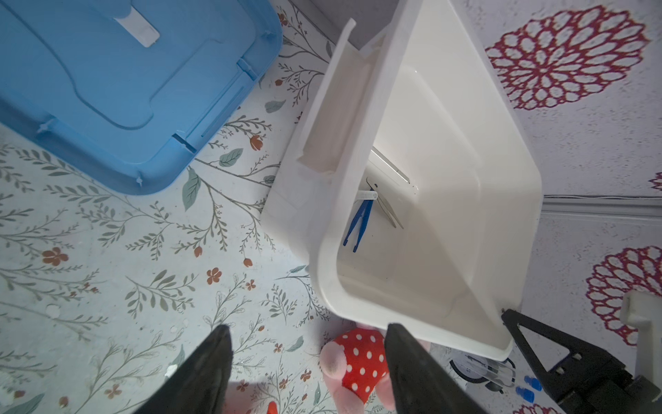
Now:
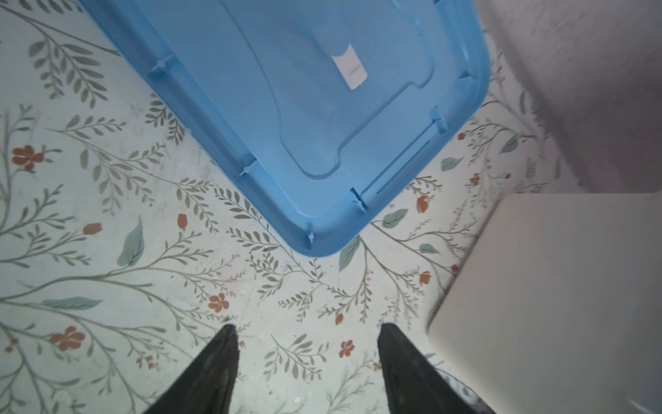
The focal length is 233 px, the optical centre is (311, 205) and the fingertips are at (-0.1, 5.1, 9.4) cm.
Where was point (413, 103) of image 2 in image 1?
[217, 56]
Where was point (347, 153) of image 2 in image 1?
[159, 103]
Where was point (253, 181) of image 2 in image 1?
[58, 138]
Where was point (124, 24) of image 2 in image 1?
out of view
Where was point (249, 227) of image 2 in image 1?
[70, 182]
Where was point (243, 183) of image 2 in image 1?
[45, 140]
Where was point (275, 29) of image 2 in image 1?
out of view
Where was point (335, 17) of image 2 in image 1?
out of view
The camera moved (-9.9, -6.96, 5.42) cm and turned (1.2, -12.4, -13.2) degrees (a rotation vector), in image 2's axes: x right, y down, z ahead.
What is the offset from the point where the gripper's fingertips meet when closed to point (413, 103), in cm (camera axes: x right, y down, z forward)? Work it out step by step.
In image 1: (217, 56)
Lens distortion: small
With the camera's turn undone = (217, 56) rotated by (-1.2, 12.4, 13.2) degrees = (305, 58)
Shift in x = 305 - 413 = -108 px
Pixels from centre = 305 - 311 = -6 px
Depth = (focal length * move right - pixels from centre * move ahead) / shift = (233 * (-9.9) - (-6) * 5.42) / (-108) = (-2306.7 - (-32.52)) / (-108) = -2274.18 / (-108) = 21.1 cm
Right of the camera ~ 9.3 cm
Down from the camera ~ -8.7 cm
Offset = (right, down, depth) - fingertips = (9.3, -8.7, 21.1) - (-0.1, 5.1, 9.4) = (9.4, -13.8, 11.7) cm
Between the fingers? no
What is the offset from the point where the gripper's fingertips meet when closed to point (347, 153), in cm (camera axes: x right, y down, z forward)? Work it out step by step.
In image 1: (159, 103)
Lens distortion: small
With the camera's turn undone = (159, 103) rotated by (-1.2, 12.4, 13.2) degrees = (246, 95)
Shift in x = 246 - 347 = -101 px
Pixels from centre = 246 - 311 = -65 px
Depth = (focal length * move right - pixels from centre * move ahead) / shift = (233 * (-9.9) - (-65) * 5.42) / (-101) = (-2306.7 - (-352.3)) / (-101) = -1954.4 / (-101) = 19.4 cm
Right of the camera ~ 3.0 cm
Down from the camera ~ -4.0 cm
Offset = (right, down, depth) - fingertips = (3.0, -4.0, 19.4) - (-0.1, 5.1, 9.4) = (3.1, -9.1, 10.0) cm
Between the fingers? no
